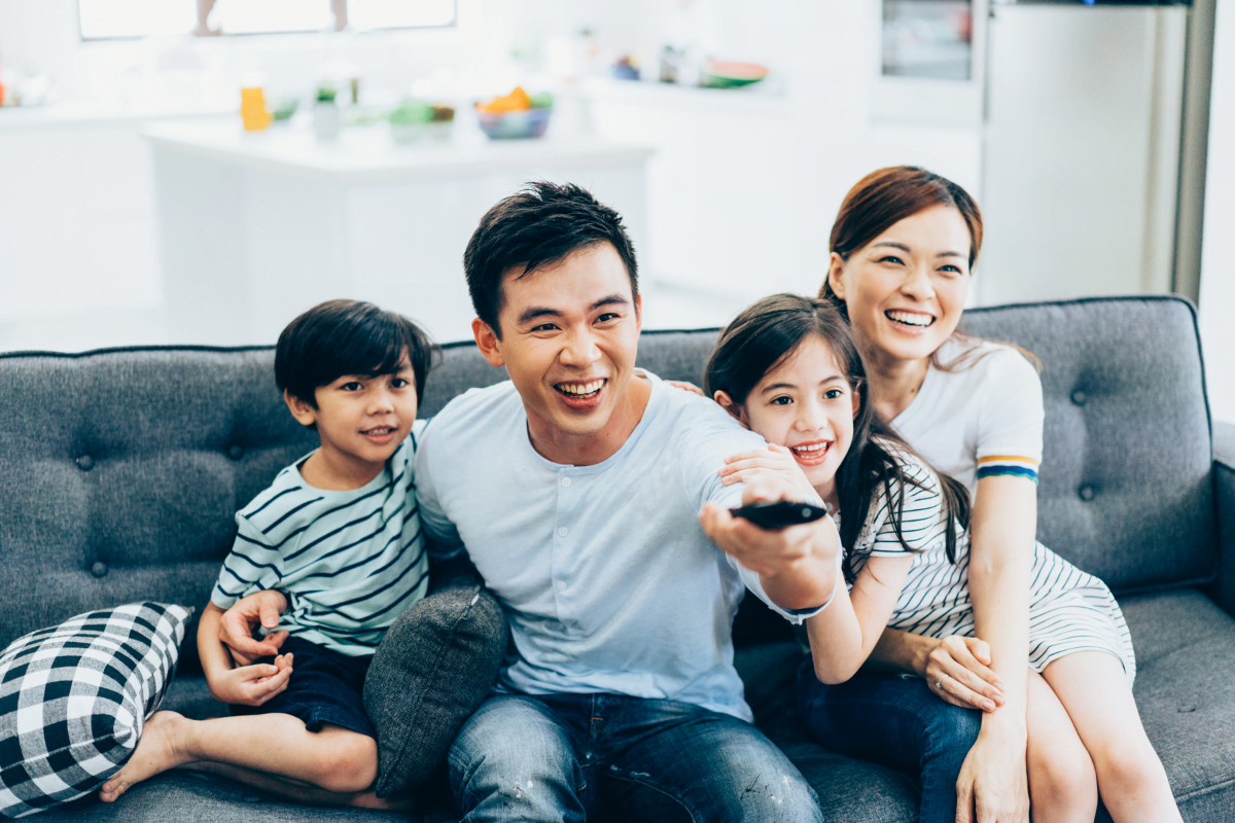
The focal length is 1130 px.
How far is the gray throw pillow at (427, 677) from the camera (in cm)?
144.4
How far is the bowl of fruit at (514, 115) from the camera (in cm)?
380.9
